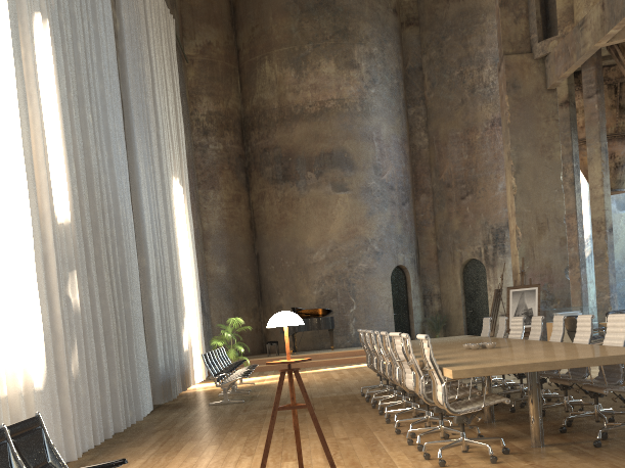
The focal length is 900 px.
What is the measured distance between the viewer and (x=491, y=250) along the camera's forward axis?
87.0 feet

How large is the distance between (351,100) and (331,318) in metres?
6.36

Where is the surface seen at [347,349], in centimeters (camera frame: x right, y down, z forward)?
(95, 314, 2433)

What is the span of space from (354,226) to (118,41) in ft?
40.0

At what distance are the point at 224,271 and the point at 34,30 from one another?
1774cm

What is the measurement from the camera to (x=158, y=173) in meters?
16.8

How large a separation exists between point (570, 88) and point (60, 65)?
1405 centimetres

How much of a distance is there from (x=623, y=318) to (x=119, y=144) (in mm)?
7822

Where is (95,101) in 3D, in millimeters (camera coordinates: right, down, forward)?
(-2709, -1619, 11731)

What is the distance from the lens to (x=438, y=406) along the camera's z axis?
7.23m

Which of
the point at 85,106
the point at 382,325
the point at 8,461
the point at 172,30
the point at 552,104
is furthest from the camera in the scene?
the point at 382,325

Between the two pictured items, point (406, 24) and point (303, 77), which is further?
point (406, 24)

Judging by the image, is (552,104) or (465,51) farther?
(465,51)

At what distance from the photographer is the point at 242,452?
8486mm

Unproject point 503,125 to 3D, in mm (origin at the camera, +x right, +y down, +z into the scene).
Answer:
(4205, -2344, 20424)

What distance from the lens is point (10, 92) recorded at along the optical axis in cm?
805

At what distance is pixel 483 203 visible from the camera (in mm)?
26729

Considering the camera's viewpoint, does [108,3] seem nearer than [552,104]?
Yes

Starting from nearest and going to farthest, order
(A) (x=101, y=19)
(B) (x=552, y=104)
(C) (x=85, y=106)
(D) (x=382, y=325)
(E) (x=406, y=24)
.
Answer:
(C) (x=85, y=106), (A) (x=101, y=19), (B) (x=552, y=104), (D) (x=382, y=325), (E) (x=406, y=24)

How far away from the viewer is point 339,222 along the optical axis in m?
26.2

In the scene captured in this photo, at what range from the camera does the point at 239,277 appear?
26944 mm

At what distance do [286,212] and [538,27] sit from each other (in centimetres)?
939

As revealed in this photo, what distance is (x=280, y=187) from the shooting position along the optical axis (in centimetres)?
2680
